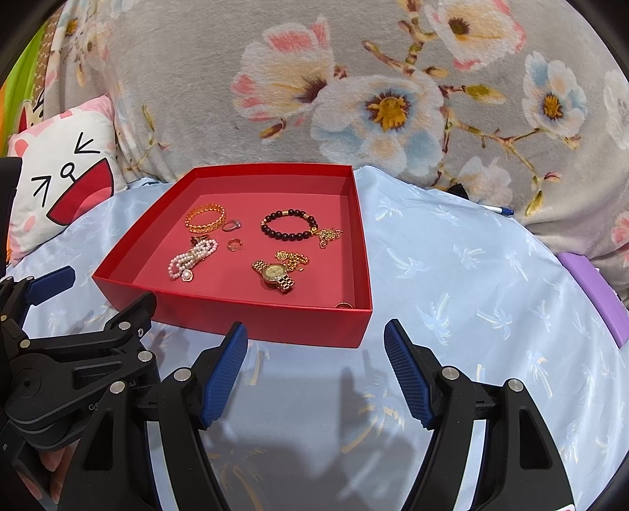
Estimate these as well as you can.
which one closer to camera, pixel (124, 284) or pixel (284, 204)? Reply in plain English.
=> Pixel (124, 284) is the nearer one.
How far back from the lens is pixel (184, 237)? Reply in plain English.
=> I'd estimate 273 mm.
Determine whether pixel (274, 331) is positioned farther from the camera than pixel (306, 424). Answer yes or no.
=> Yes
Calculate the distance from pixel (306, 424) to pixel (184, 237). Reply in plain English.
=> Close to 254 mm.
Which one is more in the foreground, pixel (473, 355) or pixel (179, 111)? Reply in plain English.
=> Pixel (473, 355) is nearer.
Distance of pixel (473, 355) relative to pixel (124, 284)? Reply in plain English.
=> Just about 295 mm.
